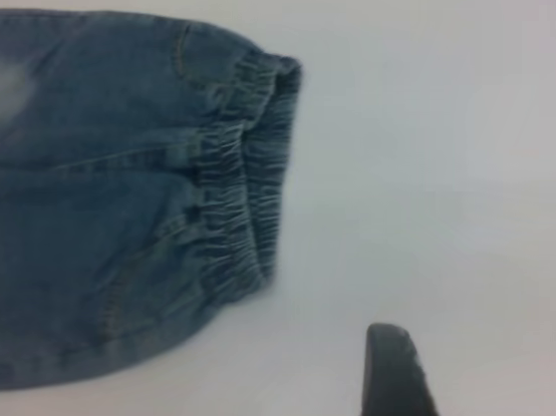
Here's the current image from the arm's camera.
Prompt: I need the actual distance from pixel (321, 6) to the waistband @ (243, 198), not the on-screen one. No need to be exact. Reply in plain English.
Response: Somewhere around 22 cm.

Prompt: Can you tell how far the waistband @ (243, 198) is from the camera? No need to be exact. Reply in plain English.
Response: Approximately 47 cm.

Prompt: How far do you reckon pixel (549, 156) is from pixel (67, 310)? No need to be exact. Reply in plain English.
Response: I get 38 cm.

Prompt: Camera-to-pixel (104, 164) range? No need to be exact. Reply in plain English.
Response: Somewhere near 51 cm.

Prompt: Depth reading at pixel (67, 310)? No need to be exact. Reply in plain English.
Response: Maybe 46 cm.

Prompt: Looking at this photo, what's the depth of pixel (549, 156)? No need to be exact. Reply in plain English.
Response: I'd say 47 cm.

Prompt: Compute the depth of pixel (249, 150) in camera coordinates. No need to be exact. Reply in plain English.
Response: I'd estimate 49 cm.

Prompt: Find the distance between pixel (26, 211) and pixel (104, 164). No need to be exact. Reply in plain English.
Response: Looks like 7 cm.

